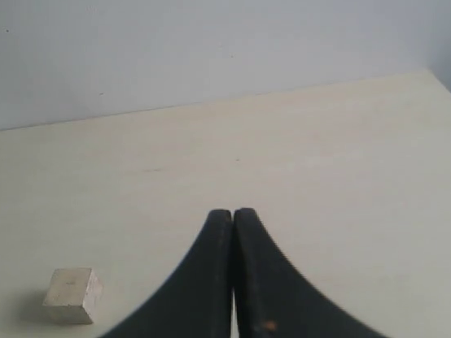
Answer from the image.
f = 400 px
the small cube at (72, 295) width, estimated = 4.6 centimeters
